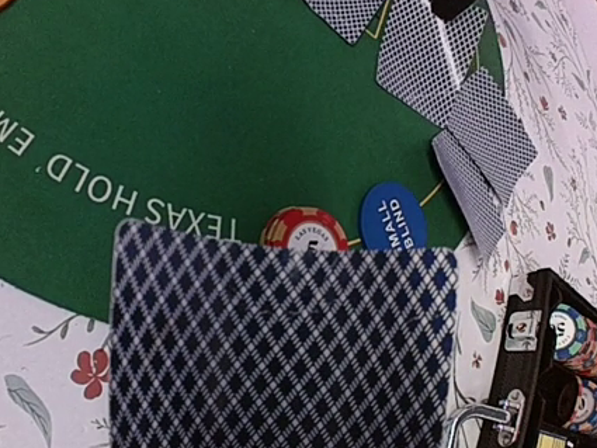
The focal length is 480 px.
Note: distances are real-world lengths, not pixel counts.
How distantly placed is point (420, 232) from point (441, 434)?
0.20m

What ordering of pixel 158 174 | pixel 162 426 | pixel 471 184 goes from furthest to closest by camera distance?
1. pixel 471 184
2. pixel 158 174
3. pixel 162 426

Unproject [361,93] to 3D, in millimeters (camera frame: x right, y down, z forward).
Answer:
(36, -73, 261)

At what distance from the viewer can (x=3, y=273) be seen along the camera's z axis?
0.15 metres

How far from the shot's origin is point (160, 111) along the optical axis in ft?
0.64

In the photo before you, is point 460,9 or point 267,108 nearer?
point 267,108

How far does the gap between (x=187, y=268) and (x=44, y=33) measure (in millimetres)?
162

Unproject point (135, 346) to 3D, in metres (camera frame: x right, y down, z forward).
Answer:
(-0.023, 0.017, 0.063)

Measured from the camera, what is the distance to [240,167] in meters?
0.21

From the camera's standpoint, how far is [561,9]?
0.50m

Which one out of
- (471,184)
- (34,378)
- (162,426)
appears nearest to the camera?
(162,426)

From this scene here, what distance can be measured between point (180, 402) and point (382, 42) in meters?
0.26

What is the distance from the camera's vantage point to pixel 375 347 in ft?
0.22

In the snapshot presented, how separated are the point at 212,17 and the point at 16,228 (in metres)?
0.14

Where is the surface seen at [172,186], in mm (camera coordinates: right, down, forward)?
(-52, -15, 191)

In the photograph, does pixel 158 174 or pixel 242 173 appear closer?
pixel 158 174

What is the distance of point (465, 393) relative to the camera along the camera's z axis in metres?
0.27

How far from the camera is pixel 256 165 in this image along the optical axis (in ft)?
0.70

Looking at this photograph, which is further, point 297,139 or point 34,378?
point 297,139

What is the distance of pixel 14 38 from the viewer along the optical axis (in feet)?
0.53

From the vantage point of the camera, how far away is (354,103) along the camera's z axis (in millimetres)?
256

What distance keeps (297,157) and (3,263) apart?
139 millimetres

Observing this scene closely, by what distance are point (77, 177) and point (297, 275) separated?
13.6 cm
